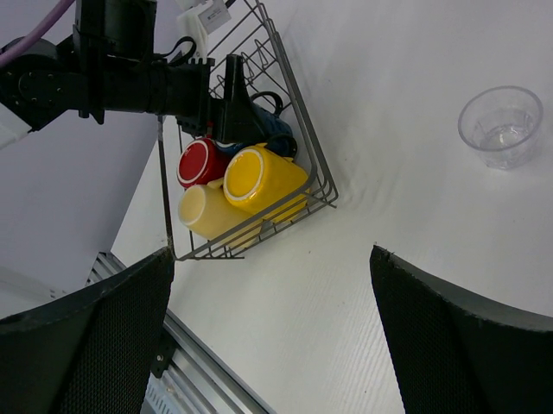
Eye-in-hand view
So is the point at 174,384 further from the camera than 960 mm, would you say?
No.
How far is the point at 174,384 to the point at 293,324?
They're about 261 mm apart.
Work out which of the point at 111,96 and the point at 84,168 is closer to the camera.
The point at 111,96, I think.
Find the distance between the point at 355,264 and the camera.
Close to 419 mm.
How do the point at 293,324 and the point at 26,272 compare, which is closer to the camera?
The point at 293,324 is closer.
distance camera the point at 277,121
Estimated at 492 mm.
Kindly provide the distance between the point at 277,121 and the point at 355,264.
About 230 mm.
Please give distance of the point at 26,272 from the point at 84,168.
My estimate is 268 mm.
